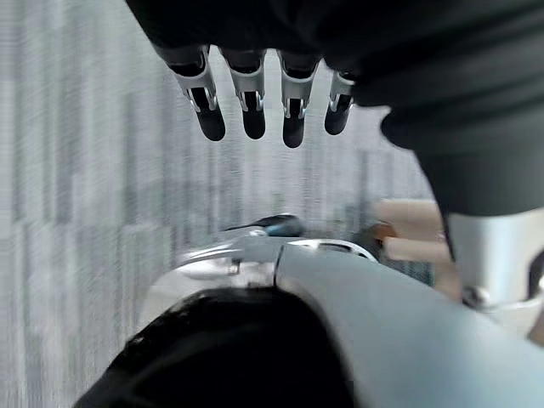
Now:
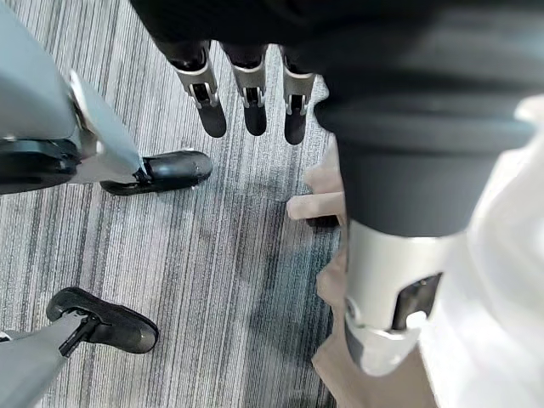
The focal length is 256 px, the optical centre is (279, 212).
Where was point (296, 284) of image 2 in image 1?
hidden
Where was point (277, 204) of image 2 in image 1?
[357, 230]
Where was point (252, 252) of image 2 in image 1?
hidden
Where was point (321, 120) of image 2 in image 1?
on the gripper
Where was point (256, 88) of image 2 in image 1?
on the gripper
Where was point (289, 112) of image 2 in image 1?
on the gripper
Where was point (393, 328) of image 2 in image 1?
on the gripper
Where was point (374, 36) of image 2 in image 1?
on the gripper
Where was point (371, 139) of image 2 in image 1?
on the gripper
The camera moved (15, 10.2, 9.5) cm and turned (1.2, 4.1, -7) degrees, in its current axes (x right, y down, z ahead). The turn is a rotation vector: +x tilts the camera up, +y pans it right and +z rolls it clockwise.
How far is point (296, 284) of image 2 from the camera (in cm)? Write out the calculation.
Same point in image 1: hidden, so can't triangulate
Depth ≈ 60.0 cm
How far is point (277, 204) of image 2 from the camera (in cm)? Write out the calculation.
Same point in image 1: (357, 230)
Lens distortion: small
Corrected for the turn = (357, 230) rotated by (-1.2, -4.1, 7) degrees = (335, 243)
Parallax in x = 335 − 277 = 58 px
Pixels from centre = 335 − 279 = 56 px
Depth = (focal length × move right − pixels from centre × move ahead) ÷ parallax = (256 × 15 − 56 × 9.5) ÷ 58 = (3840 − 532) ÷ 58 = 3308 ÷ 58 = 57.0 cm
